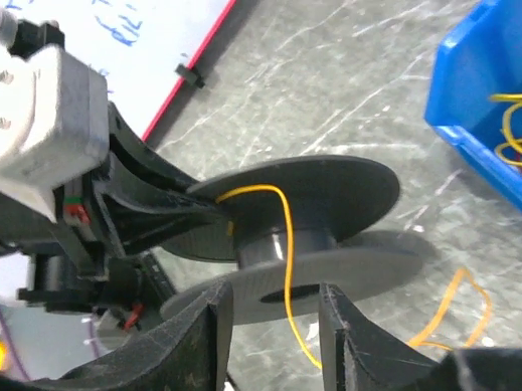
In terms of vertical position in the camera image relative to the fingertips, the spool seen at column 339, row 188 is further up.
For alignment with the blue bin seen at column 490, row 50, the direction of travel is right.
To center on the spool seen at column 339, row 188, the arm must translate right.
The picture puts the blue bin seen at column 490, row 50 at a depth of 31.2 cm.
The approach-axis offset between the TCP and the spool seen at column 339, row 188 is 13.9 cm.
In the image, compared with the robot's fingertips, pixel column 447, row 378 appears lower.
